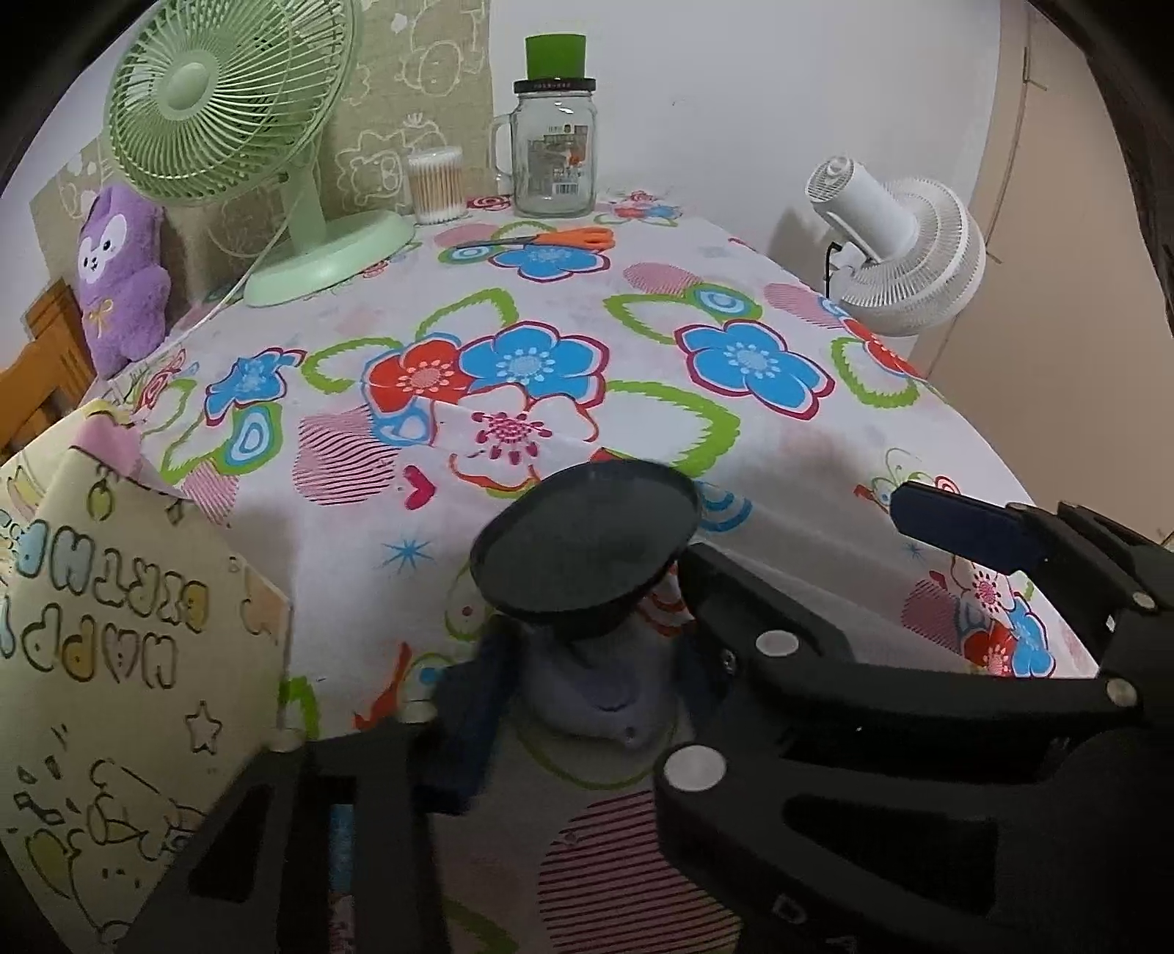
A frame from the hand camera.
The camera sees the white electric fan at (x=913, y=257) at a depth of 17 in.
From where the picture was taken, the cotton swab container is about 13 in away.
